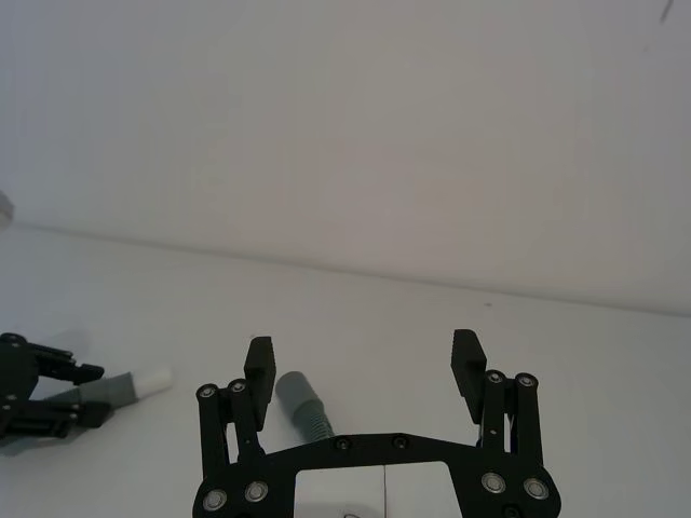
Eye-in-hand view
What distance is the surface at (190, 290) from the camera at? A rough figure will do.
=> Approx. 51 cm.
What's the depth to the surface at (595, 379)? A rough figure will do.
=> Approx. 42 cm.
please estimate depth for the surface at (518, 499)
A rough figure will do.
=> Approx. 10 cm.
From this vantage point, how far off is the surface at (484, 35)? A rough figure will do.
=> Approx. 42 cm.
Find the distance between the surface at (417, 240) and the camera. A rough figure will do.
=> Approx. 55 cm.
